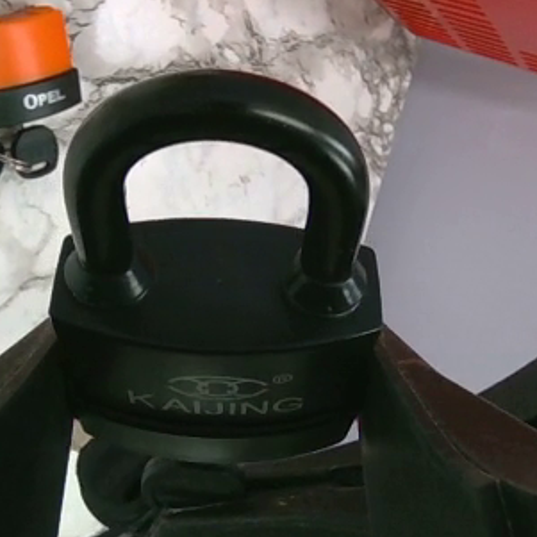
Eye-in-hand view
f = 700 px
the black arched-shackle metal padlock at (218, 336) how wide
5.5 centimeters.

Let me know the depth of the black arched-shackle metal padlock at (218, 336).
11.5 centimeters.

